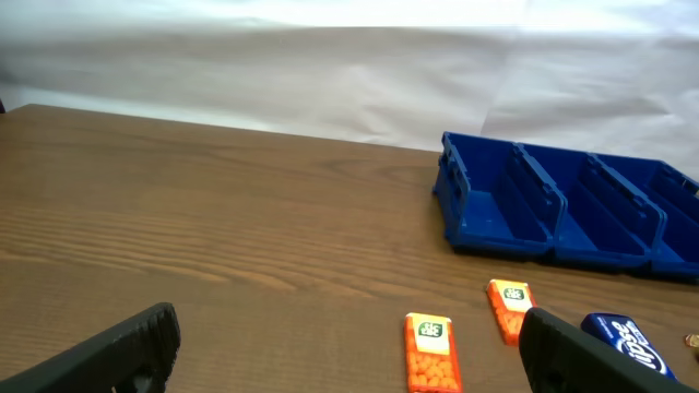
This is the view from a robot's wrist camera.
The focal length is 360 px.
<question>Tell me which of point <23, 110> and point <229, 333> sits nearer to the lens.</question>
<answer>point <229, 333></answer>
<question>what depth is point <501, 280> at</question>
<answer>0.364 m</answer>
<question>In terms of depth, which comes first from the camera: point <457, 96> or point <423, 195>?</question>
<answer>point <423, 195></answer>
